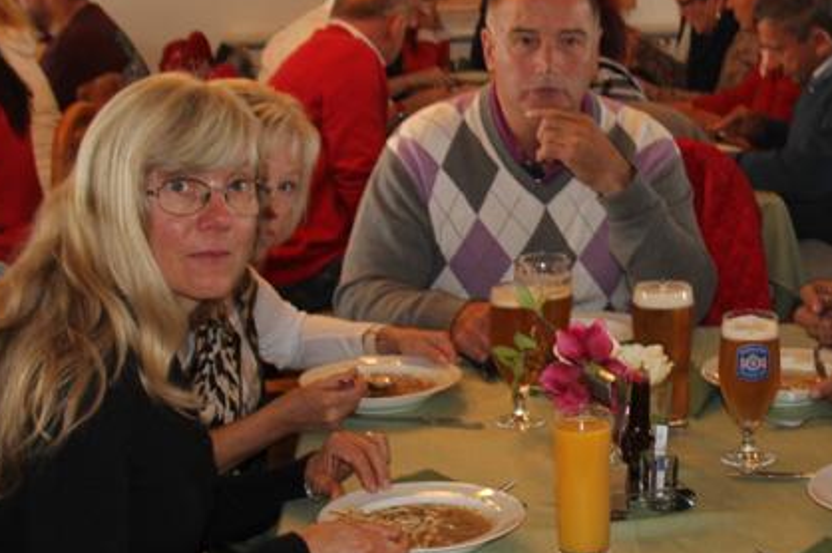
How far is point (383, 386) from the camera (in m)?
2.379
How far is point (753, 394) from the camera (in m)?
2.008
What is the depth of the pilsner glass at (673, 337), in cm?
218.2
